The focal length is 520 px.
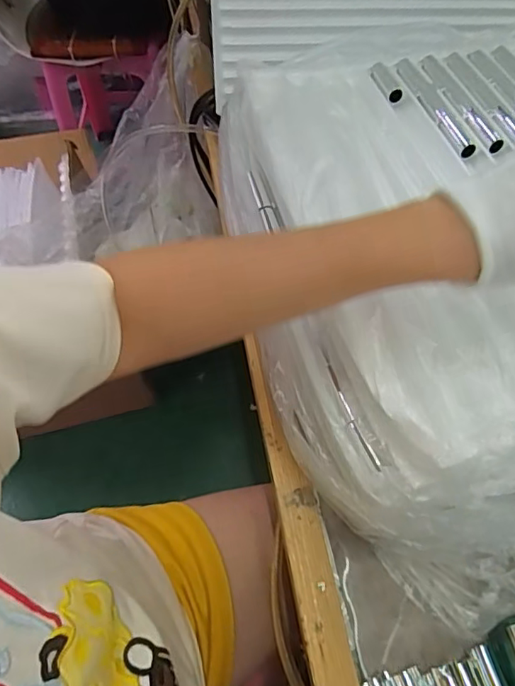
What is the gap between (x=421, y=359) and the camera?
12.30 inches

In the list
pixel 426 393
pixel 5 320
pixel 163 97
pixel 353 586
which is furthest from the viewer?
pixel 163 97

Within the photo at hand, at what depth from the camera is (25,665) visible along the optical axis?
24.9 cm

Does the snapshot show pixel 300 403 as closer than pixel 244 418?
Yes

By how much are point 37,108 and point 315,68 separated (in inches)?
57.78

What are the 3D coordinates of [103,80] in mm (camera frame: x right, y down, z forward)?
(-460, -804, 1602)

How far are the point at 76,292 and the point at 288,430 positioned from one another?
0.548ft

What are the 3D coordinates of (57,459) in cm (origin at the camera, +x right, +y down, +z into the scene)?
(-41.2, 24.2, 114.1)

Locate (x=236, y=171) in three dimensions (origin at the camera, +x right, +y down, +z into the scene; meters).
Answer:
(-0.017, -0.166, 0.498)

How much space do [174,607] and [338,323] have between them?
30.3 cm

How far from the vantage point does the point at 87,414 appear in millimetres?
1210

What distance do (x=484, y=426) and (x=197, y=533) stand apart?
1.111ft

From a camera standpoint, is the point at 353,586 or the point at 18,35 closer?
the point at 353,586

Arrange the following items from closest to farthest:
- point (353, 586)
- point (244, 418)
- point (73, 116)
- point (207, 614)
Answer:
point (353, 586) < point (207, 614) < point (244, 418) < point (73, 116)

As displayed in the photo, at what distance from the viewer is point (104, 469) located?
3.703 feet

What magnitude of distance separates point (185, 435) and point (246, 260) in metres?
0.884

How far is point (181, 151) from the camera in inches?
31.38

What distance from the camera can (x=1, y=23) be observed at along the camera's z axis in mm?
1190

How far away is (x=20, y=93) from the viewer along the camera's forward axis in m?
1.655

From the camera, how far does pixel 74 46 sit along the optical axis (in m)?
1.164

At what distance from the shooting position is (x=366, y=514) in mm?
348

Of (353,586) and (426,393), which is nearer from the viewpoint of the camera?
(426,393)

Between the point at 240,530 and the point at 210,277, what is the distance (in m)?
0.334
